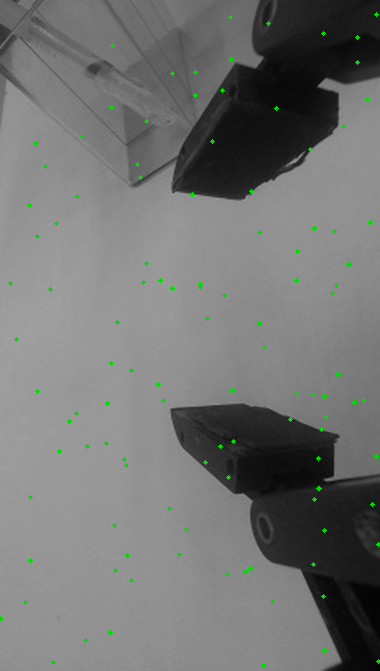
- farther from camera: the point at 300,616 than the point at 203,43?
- no
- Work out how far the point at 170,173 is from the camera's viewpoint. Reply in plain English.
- Approximately 0.223 meters.
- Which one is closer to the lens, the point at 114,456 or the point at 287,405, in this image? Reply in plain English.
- That would be the point at 287,405.
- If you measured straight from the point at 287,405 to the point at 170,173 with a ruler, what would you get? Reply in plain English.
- Around 0.166 meters, point to point.
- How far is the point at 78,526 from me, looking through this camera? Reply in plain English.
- Looks like 0.189 meters.
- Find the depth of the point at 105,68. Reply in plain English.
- Roughly 0.183 meters from the viewpoint.
